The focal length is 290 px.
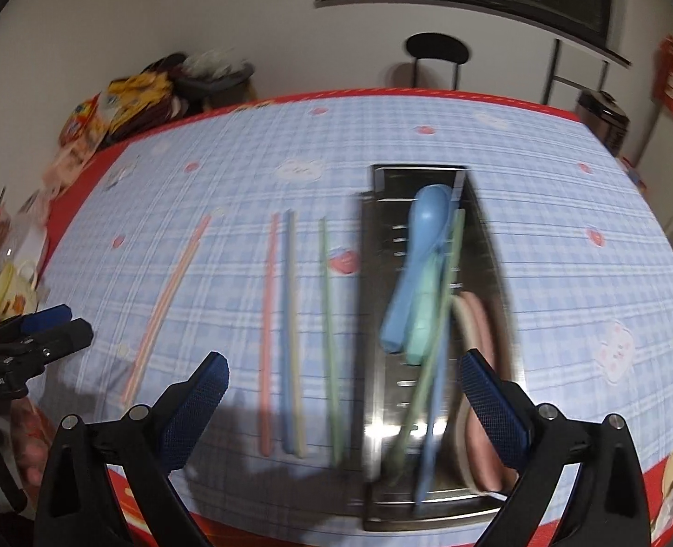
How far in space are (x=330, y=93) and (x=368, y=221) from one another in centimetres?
35.5

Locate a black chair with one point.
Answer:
(437,55)

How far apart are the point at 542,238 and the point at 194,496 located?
0.39 metres

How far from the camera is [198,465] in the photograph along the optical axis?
0.16 meters

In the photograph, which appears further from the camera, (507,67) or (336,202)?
(507,67)

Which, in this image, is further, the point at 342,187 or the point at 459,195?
the point at 342,187

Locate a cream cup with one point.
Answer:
(11, 287)

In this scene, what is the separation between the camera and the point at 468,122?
0.37 meters

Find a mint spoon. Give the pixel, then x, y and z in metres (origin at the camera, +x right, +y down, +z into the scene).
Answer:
[425, 329], at (0.061, 0.039, 0.188)

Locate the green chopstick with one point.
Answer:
(330,333)

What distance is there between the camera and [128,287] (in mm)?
266

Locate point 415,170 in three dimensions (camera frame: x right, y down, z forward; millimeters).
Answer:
(74, -97, 250)

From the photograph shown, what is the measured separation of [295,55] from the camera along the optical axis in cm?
93.8

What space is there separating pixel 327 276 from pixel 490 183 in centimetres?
21.7

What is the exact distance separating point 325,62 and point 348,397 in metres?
1.25

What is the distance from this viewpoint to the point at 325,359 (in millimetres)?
203

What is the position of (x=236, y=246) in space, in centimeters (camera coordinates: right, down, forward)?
(-10.1, -2.7, 27.6)

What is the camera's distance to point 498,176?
29.0 centimetres

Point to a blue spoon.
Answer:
(418, 264)

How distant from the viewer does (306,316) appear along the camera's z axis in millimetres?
224

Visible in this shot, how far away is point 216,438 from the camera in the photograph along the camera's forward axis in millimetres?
175

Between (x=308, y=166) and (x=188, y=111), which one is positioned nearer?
(x=308, y=166)
